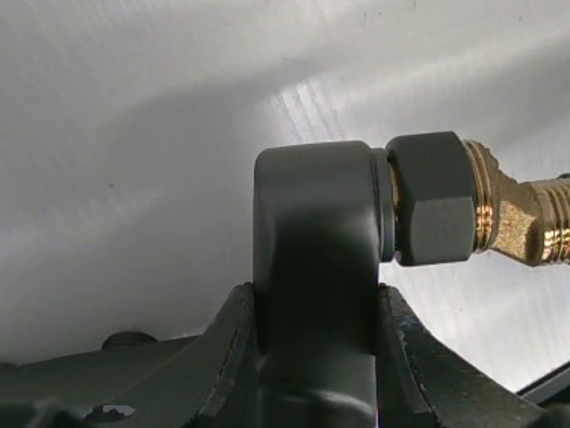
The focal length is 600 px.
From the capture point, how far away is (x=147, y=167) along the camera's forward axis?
0.562 feet

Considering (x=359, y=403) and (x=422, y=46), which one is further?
(x=422, y=46)

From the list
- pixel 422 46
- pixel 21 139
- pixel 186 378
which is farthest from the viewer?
pixel 422 46

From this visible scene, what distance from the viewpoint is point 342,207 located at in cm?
12.1

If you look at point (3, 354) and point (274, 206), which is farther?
point (3, 354)

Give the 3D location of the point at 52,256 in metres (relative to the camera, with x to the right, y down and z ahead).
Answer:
(-0.068, 0.013, 0.177)

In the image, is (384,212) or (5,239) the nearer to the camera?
(384,212)

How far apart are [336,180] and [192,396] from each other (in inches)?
2.24

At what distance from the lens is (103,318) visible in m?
0.193

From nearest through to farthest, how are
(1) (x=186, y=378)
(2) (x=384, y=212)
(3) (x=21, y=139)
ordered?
(1) (x=186, y=378)
(2) (x=384, y=212)
(3) (x=21, y=139)

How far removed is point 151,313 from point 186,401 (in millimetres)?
123

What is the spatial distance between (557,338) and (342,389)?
0.195m

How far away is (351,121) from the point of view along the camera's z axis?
7.23 inches

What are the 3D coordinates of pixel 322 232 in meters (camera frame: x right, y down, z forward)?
(0.008, 0.004, 0.123)

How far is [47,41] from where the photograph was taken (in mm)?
147

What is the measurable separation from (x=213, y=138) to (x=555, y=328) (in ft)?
0.664

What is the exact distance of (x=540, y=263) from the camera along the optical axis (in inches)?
4.99

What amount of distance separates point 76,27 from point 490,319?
204mm

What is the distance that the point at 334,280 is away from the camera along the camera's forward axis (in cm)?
12.6

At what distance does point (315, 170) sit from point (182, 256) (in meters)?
0.081

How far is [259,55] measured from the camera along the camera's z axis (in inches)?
6.46

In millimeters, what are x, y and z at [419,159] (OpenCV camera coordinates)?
(28, -11, 122)

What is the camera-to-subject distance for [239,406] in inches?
3.49
